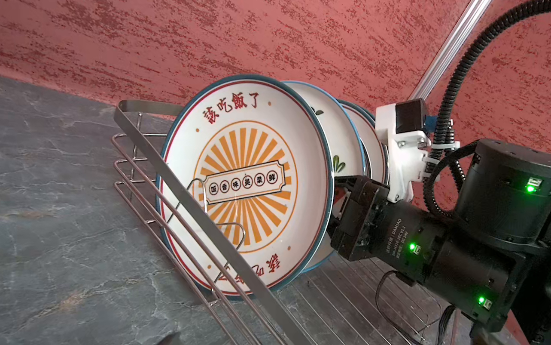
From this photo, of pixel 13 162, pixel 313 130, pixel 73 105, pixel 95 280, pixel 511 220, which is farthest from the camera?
pixel 73 105

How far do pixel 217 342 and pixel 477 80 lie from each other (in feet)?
2.759

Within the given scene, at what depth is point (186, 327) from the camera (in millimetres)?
283

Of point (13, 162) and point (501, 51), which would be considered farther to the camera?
point (501, 51)

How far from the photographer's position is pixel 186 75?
1.897 ft

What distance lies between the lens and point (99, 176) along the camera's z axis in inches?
15.44

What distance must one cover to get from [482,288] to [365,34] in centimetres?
61.5

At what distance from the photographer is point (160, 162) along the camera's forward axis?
271mm

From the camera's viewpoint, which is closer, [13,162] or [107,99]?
[13,162]

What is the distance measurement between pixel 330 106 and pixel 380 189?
0.127 metres

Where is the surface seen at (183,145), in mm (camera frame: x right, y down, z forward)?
(-93, -26, 331)

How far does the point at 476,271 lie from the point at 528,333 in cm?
5.3

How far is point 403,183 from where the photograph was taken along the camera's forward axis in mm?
266

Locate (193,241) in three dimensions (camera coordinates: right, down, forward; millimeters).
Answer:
(-81, 67, 317)

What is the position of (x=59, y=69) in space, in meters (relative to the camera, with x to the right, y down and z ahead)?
(-0.320, -0.146, 0.512)

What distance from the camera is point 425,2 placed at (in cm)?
67.4

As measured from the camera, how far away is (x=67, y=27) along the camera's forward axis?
0.484 m

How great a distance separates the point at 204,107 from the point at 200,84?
0.973 feet

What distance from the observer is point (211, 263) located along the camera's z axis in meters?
0.307

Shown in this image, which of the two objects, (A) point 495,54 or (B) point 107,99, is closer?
(B) point 107,99

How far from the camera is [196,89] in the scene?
1.965ft

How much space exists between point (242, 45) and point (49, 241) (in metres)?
0.421

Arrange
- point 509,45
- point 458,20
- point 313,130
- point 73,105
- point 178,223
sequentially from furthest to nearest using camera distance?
point 458,20, point 509,45, point 73,105, point 178,223, point 313,130
